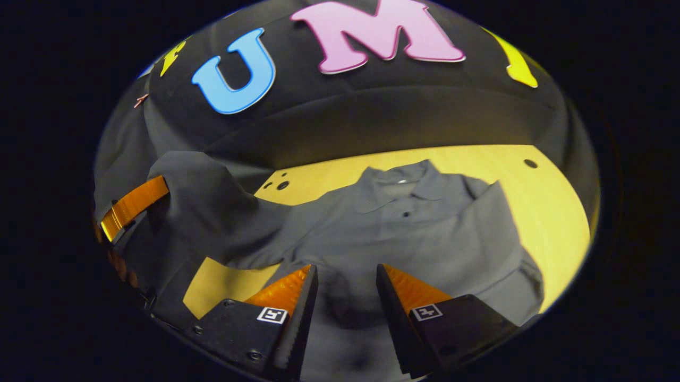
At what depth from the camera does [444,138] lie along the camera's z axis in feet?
1.42

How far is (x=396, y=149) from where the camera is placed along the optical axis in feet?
1.71

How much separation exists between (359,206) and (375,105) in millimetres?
305

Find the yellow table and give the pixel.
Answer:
[552, 202]

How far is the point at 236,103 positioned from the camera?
1.236ft

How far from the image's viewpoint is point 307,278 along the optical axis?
0.379ft

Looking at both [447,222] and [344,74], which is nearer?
[447,222]

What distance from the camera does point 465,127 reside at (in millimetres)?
373

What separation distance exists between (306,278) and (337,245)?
204mm

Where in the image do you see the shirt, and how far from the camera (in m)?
[403, 233], 0.280 m

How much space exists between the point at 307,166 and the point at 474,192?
1.869ft

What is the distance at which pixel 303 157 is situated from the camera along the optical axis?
2.013ft

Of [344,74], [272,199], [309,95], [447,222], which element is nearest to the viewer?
[447,222]

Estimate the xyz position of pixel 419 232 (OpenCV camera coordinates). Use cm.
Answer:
(13.9, 7.3, 27.0)

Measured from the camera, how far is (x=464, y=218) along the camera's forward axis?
0.25 metres

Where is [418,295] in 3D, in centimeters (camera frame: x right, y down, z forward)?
(4.9, 7.1, 8.1)

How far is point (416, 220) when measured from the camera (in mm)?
295

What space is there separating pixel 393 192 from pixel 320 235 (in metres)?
0.20

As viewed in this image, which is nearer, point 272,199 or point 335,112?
point 335,112
